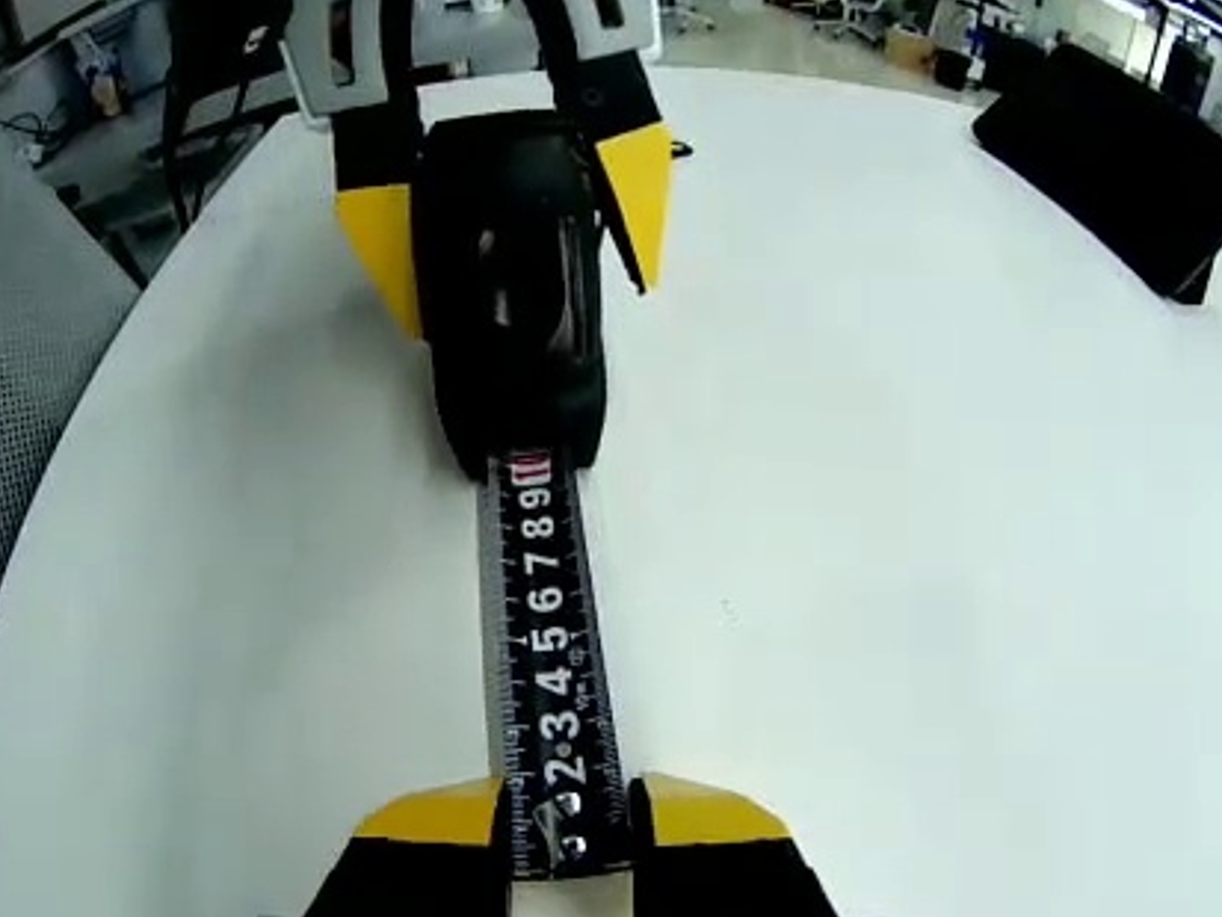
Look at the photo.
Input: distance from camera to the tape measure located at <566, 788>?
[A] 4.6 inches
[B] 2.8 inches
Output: [A] 4.6 inches
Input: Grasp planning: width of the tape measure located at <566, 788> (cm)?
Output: 2.4 centimetres
